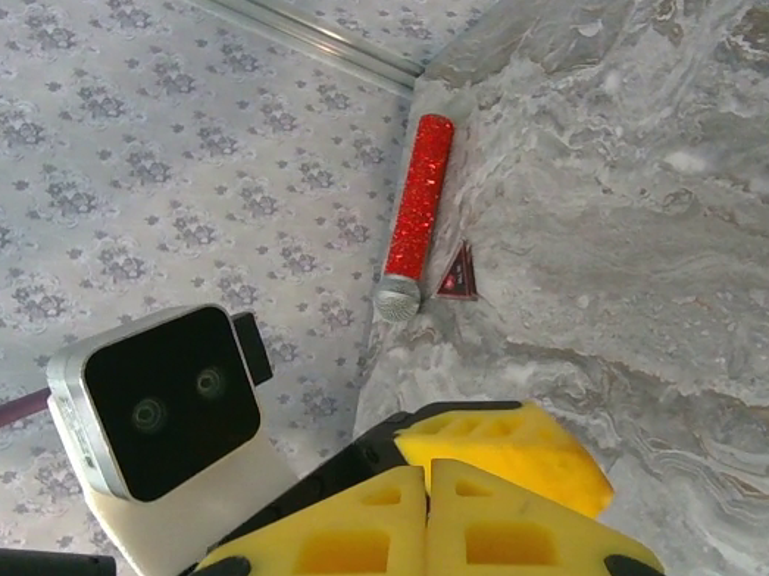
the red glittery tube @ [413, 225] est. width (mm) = 40
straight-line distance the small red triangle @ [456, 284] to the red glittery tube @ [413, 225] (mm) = 96
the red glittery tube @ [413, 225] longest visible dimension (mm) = 184
